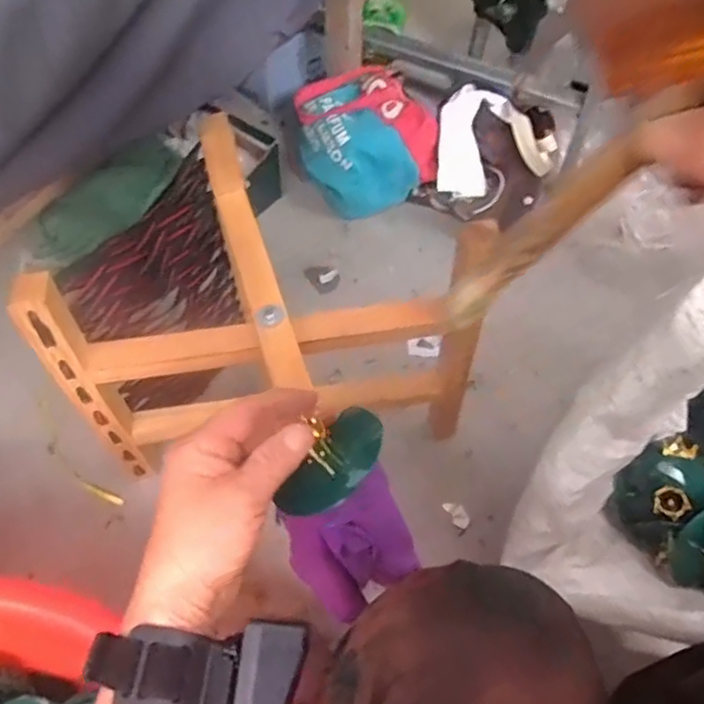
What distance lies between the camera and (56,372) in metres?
0.54

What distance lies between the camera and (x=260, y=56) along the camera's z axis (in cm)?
71.1

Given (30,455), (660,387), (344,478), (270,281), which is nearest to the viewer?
(344,478)

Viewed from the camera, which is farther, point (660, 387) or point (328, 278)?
point (328, 278)

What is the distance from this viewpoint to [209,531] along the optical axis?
31.0 cm

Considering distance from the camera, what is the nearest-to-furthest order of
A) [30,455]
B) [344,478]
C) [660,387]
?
[344,478]
[660,387]
[30,455]

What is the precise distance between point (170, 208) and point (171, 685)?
43.7 cm

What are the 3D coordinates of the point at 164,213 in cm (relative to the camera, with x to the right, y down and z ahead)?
(-17.6, -13.0, 59.8)

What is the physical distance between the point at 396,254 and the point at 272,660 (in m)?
0.72

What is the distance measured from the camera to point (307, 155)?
96.3 cm

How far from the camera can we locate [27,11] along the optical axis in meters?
0.45

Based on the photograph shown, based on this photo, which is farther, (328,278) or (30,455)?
(328,278)

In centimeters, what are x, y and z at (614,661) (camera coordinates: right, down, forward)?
(29.4, 34.7, 71.5)

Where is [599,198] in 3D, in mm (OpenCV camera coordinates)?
(91, -56, 235)

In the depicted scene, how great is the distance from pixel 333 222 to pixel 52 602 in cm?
64.1

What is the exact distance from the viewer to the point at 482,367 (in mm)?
853

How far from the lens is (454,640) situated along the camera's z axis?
26.7 centimetres

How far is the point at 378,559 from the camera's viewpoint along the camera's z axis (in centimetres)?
43.5

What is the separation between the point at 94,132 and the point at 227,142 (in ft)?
0.38

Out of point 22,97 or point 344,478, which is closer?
point 344,478

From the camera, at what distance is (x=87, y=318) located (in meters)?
0.57

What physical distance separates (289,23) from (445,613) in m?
0.67

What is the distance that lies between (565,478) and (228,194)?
1.315 ft
